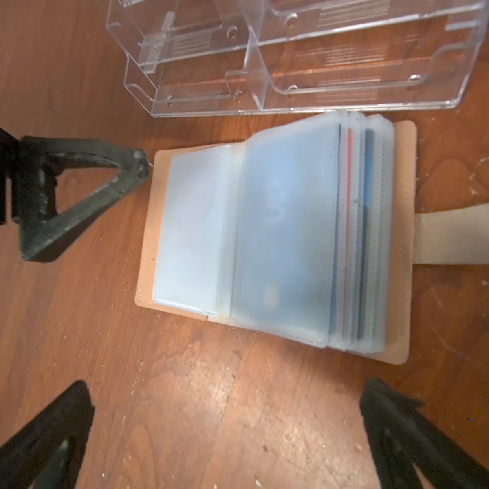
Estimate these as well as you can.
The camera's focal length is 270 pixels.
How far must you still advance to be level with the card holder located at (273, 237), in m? 0.055 metres
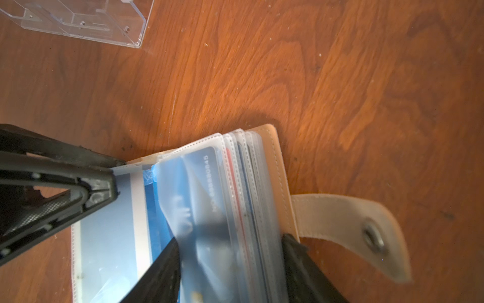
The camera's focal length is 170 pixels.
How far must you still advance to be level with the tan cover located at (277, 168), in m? 0.018 metres
